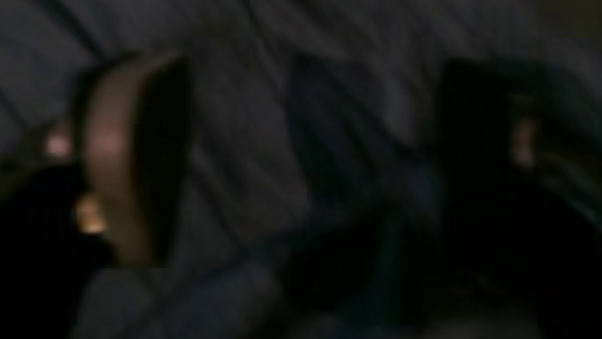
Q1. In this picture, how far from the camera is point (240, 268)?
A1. ~17.8 centimetres

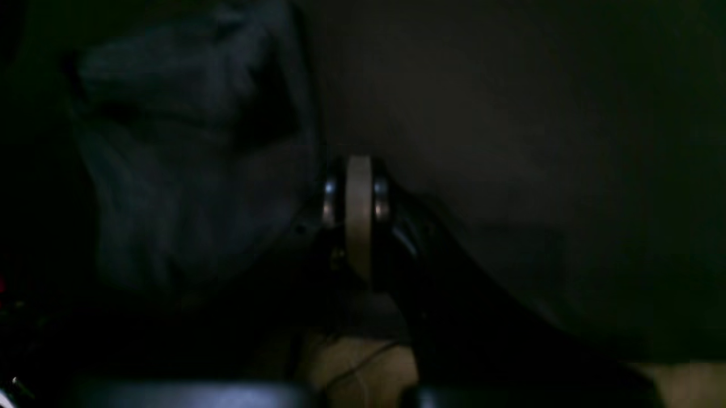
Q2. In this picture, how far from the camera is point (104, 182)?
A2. ~27.4 centimetres

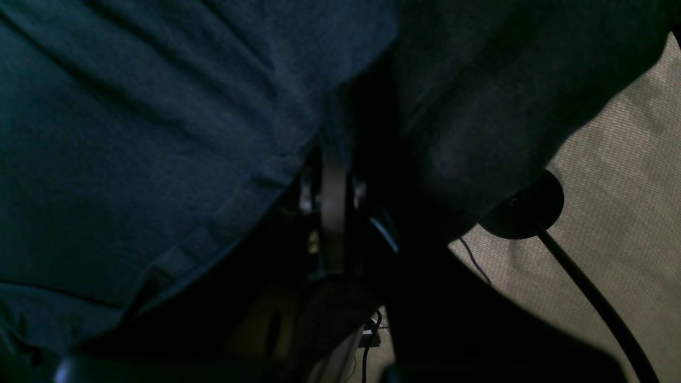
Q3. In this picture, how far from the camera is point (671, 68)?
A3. ~57.8 centimetres

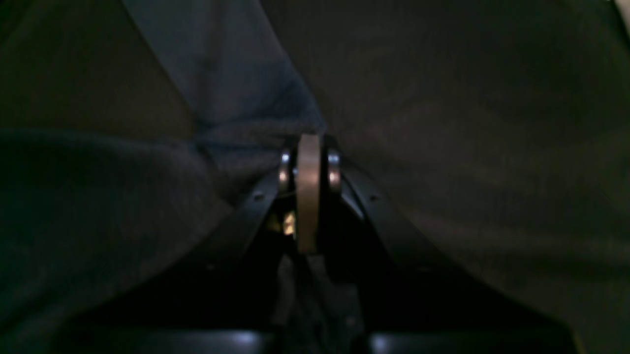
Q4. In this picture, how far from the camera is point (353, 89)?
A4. ~20.1 centimetres

